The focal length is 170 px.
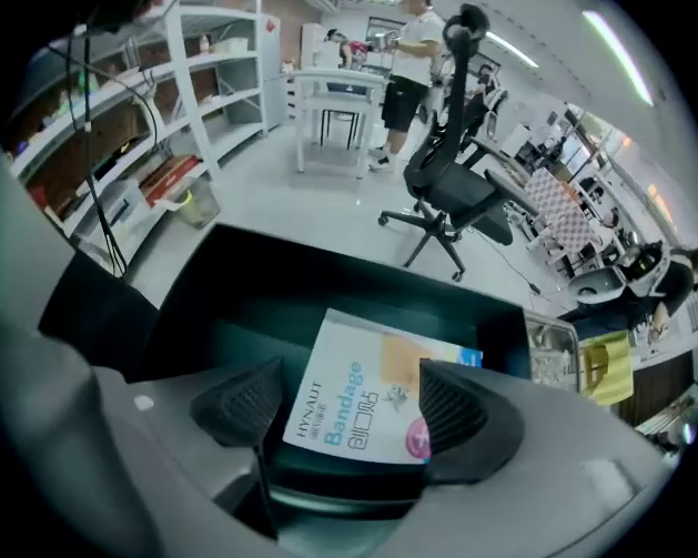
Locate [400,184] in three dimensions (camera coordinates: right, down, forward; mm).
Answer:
(457, -842, 1340)

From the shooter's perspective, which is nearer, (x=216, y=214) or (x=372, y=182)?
(x=216, y=214)

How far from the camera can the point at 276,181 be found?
3.788 feet

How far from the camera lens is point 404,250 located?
102.1cm

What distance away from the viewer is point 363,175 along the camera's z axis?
1321mm

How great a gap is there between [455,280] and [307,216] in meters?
1.030

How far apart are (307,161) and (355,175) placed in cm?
48.1

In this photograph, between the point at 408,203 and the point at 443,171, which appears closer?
the point at 443,171

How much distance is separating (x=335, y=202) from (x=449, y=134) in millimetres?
836

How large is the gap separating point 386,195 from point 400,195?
12.4 centimetres

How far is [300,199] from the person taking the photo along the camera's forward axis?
1095 millimetres

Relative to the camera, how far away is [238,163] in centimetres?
123.1

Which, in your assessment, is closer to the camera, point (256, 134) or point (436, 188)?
point (436, 188)

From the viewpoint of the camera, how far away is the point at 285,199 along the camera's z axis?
1080 millimetres

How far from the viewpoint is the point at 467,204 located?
552 mm

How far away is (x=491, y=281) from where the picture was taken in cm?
102.3

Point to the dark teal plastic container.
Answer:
[326,271]

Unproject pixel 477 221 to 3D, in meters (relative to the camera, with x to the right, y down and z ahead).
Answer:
(0.527, -0.235, 0.565)

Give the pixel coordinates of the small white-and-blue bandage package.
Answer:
[376,398]
